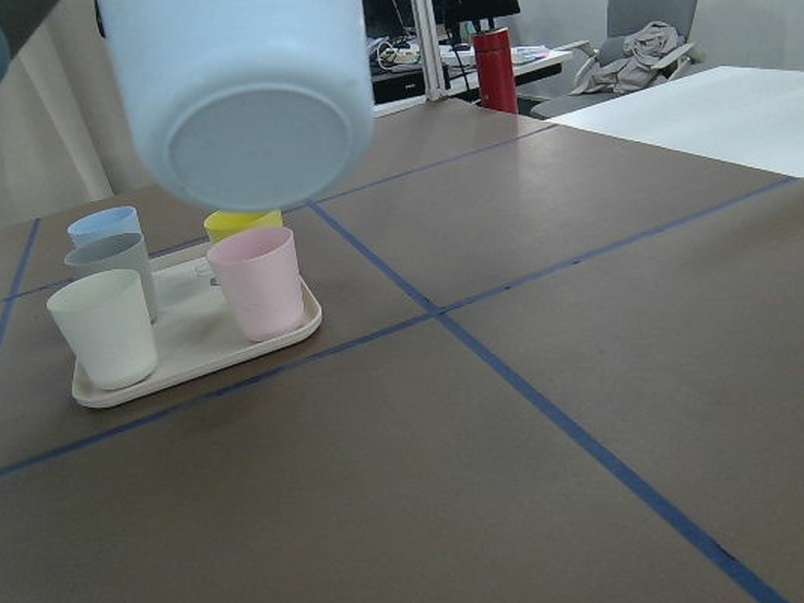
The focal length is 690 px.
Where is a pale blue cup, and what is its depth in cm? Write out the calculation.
Pixel: (116, 221)
Edge pixels: (68, 232), (137, 218)
Size in the image = √((137 - 68)² + (232 - 218)²) = 70 px
True size ≈ 8.0 cm
Distance from the camera = focal length × true size / size in the image = 690 × 8.0 / 70 = 78.9 cm
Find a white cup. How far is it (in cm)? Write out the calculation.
Pixel: (99, 312)
Edge pixels: (88, 277), (124, 386)
Size in the image = √((124 - 88)² + (386 - 277)²) = 115 px
True size ≈ 10.0 cm
Distance from the camera = focal length × true size / size in the image = 690 × 10.0 / 115 = 60.0 cm
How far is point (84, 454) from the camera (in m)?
0.509
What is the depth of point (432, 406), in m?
0.473
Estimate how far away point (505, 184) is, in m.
0.855
